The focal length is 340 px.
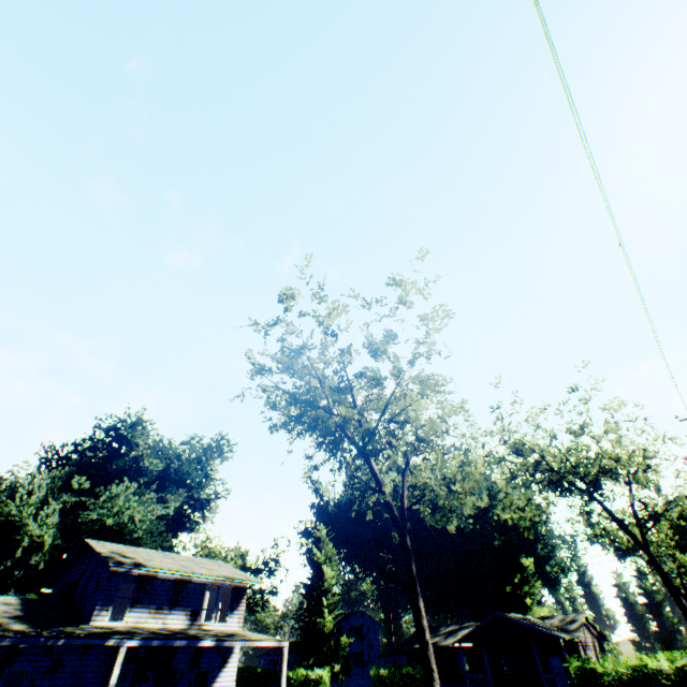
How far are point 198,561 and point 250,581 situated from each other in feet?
16.3

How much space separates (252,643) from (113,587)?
8.98 meters

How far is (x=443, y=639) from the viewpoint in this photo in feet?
136

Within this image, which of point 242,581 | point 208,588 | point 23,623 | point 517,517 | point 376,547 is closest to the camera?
point 23,623

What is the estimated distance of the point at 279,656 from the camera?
58.1m

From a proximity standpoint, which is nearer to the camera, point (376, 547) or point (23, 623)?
point (23, 623)

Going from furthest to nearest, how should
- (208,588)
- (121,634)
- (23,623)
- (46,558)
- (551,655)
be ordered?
1. (551,655)
2. (46,558)
3. (208,588)
4. (23,623)
5. (121,634)

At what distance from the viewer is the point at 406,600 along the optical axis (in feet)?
235

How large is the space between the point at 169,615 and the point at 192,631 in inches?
99.4

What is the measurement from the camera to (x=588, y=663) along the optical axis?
24719 mm

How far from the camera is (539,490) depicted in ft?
135

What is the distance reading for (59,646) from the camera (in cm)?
1788

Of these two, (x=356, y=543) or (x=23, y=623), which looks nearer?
(x=23, y=623)

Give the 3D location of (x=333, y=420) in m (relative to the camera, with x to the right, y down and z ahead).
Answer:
(-0.66, 4.99, 22.33)

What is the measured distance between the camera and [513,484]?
6906cm

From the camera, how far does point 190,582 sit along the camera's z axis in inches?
936

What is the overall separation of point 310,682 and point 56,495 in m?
33.5

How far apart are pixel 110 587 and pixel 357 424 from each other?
1762cm

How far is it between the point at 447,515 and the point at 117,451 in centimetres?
4420

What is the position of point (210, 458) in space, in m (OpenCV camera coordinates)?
(-17.70, 15.41, 45.88)

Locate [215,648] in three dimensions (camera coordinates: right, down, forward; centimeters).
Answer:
(-860, 2048, 2303)

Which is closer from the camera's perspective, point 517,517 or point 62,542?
point 62,542

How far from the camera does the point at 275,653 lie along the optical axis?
60906 millimetres
